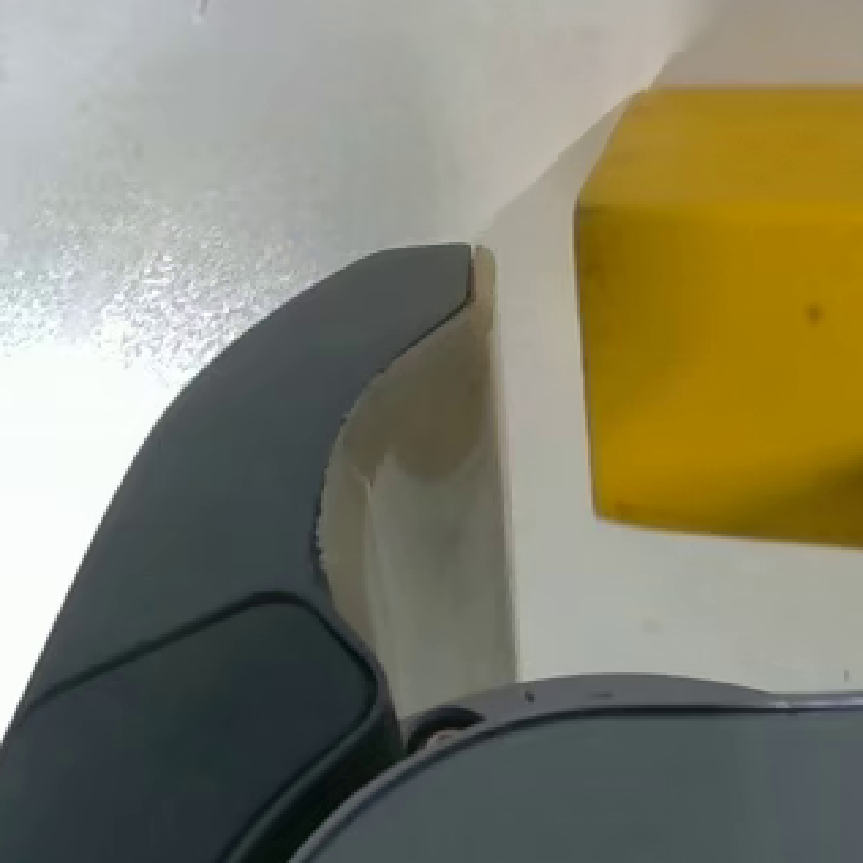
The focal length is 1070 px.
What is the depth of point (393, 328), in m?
0.100
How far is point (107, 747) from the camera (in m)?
0.066
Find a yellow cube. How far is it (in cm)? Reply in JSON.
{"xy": [793, 344], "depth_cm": 9.8}
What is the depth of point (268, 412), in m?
0.091
